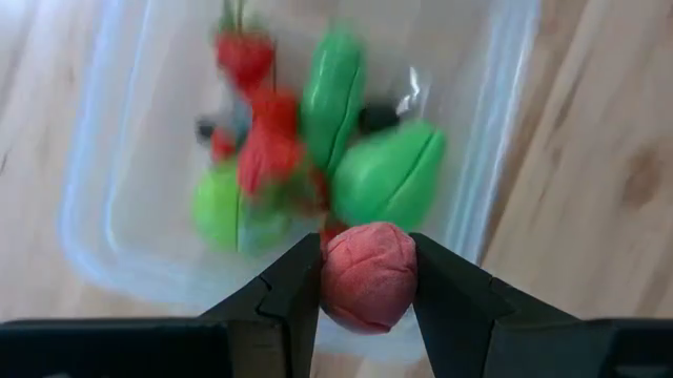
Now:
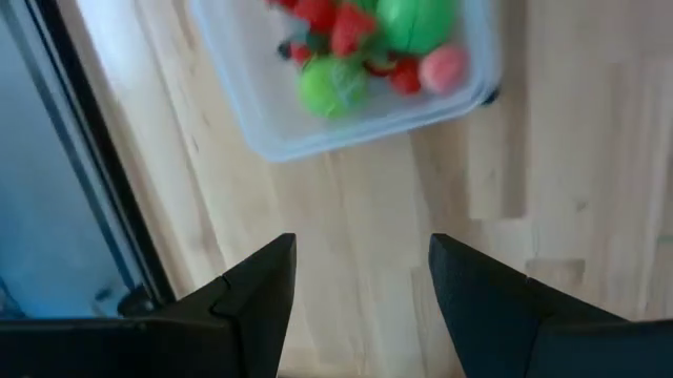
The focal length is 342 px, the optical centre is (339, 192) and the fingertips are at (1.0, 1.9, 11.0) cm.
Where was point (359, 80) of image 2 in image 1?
[276, 222]
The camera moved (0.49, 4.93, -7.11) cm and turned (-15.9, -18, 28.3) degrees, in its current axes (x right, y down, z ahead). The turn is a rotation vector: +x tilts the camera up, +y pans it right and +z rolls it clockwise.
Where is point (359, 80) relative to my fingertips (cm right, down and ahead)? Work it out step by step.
Same point in image 1: (276, 222)
Lens distortion: small
With the camera's turn undone = (276, 222) rotated by (15.9, 18, -28.3) degrees = (379, 129)
Parallax in y = 129 − 80 = 49 px
Pixels from centre = 129 − 192 = -63 px
Depth = (focal length × move down − pixels from centre × move ahead) / parallax = (342 × 4.93 − (-63) × (-7.11)) / 49 = (1686.06 − 447.93) / 49 = 1238.13 / 49 = 25.3 cm
Right of the camera = (x − centre x) × depth / focal length = (359 − 339) × 25.3 / 342 = 1.5 cm
Down from the camera = (y − centre y) × depth / focal length = (80 − 192) × 25.3 / 342 = -8.3 cm
From the fingertips = (right, down, depth) − fingertips = (1.5, -8.3, 25.3) − (1.0, 1.9, 11.0) = (0.5, -10.2, 14.3) cm
If I closed now, would that point be between the fingertips? no
